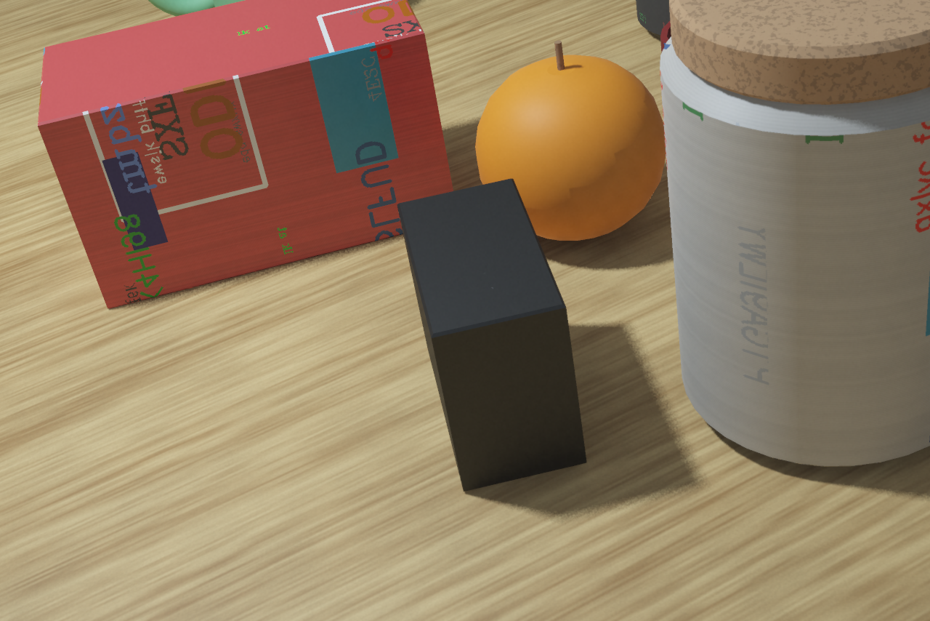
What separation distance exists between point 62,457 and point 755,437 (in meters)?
0.22

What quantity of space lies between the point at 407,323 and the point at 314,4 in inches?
5.14

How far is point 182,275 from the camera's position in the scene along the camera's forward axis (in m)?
0.50

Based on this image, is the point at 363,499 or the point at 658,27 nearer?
the point at 363,499

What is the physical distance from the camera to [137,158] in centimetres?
47.2

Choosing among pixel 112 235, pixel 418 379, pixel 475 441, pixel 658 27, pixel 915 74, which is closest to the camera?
pixel 915 74

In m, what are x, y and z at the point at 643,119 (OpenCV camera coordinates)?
(0.061, -0.066, 0.460)

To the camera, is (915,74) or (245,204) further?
(245,204)

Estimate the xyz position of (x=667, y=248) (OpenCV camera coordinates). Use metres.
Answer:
(0.073, -0.022, 0.480)

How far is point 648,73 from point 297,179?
18.3 centimetres

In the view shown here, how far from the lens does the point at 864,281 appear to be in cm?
33.4

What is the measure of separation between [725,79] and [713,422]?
113mm

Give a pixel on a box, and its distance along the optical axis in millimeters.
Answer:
(240, 138), 476 millimeters

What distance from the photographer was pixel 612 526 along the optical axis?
37.5cm

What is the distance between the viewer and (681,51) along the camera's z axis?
1.098ft

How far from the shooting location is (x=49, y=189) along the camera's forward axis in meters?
0.59

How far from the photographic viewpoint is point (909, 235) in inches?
12.91

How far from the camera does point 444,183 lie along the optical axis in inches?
19.88
